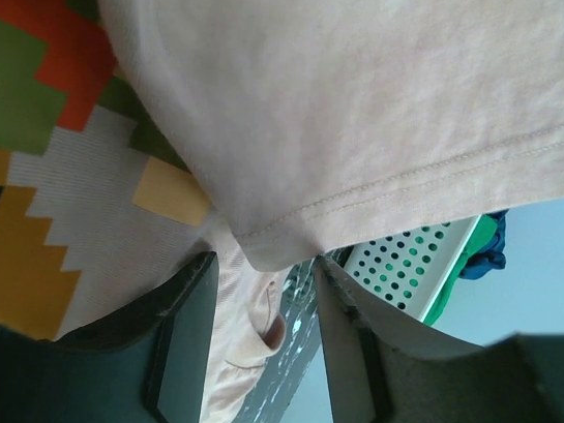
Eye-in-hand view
Estimate the distance that separates the pink shirt seen at (x=373, y=88) and point (x=185, y=313). (in m) 0.09
Estimate the distance that separates point (x=333, y=88) and point (x=393, y=335). (in m) 0.08
Estimate the distance that separates point (x=68, y=282) and point (x=518, y=273). (in m) 0.56
